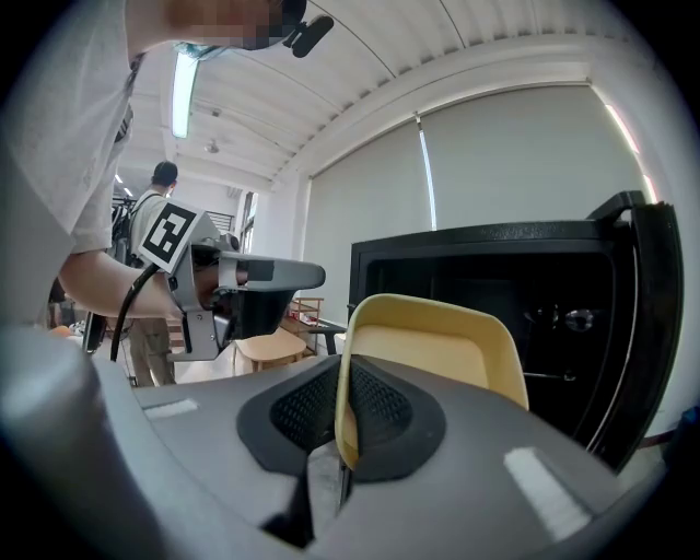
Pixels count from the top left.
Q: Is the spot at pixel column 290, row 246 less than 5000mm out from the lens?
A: Yes.
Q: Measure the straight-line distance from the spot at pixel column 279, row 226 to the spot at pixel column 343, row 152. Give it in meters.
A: 1.473m.
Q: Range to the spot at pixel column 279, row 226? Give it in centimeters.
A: 247.8cm.
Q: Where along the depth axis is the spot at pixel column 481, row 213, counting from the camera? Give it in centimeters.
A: 86.9cm.
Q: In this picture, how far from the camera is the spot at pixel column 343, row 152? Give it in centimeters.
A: 173.2cm.
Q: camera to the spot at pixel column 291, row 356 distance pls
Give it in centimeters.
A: 101.7cm.
